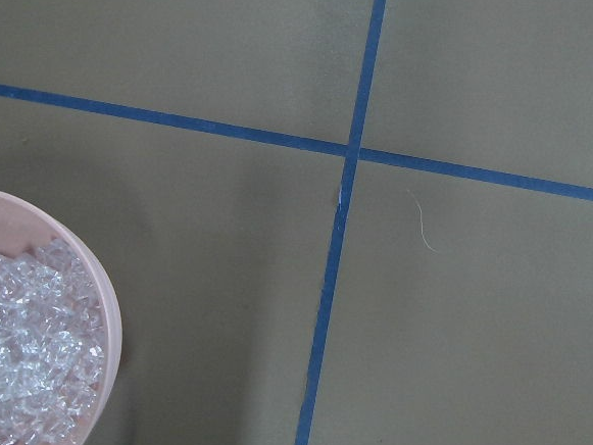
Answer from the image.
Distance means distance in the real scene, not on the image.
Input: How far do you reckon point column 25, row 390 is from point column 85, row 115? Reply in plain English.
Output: Going straight from point column 25, row 390 to point column 85, row 115 covers 215 millimetres.
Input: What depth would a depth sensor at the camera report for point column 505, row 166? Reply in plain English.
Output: Point column 505, row 166 has a depth from the camera of 387 millimetres.
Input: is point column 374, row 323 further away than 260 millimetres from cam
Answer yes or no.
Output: Yes.
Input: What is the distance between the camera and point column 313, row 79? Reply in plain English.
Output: Seen from the camera, point column 313, row 79 lies at a depth of 395 millimetres.
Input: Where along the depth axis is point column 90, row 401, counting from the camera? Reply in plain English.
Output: The depth at point column 90, row 401 is 335 millimetres.
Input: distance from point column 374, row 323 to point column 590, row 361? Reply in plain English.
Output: Taking depth into account, point column 374, row 323 and point column 590, row 361 are 174 millimetres apart.
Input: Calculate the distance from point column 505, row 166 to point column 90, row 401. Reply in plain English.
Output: A straight line from point column 505, row 166 to point column 90, row 401 would be 364 millimetres long.
